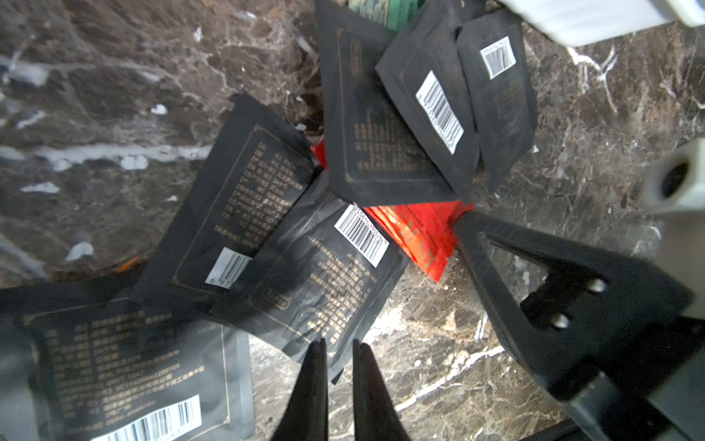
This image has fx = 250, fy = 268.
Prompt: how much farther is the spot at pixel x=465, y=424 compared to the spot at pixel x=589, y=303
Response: 106 mm

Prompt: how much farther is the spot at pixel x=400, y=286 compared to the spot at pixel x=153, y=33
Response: 66 mm

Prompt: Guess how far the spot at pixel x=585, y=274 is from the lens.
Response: 107 mm

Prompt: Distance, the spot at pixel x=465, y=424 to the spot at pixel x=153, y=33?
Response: 306 mm

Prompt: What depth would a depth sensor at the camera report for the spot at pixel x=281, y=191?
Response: 113 mm

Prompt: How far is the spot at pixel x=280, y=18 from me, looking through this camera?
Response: 106 mm

